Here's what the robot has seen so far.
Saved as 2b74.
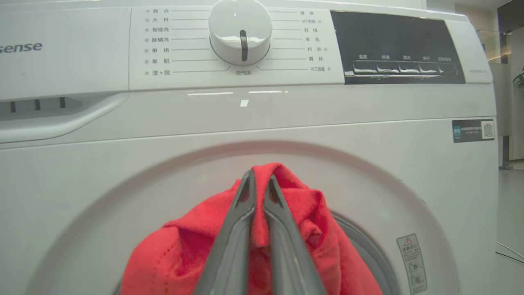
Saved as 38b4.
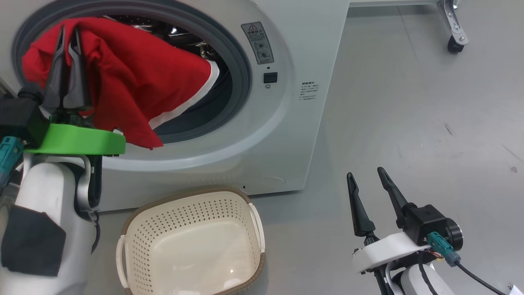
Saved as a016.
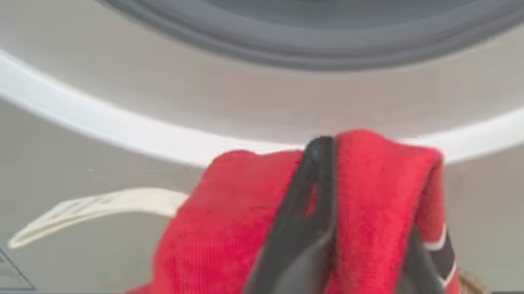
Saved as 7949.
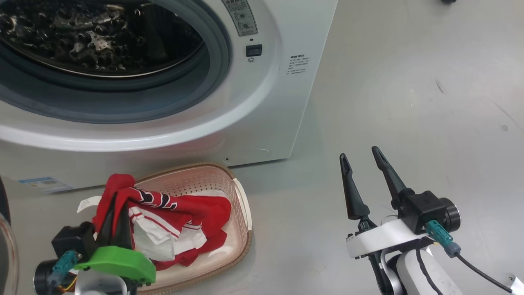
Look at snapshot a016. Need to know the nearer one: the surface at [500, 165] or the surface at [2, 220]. the surface at [500, 165]
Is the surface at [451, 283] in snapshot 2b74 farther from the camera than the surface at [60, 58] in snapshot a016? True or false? false
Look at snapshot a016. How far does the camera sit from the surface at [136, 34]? about 25.5cm
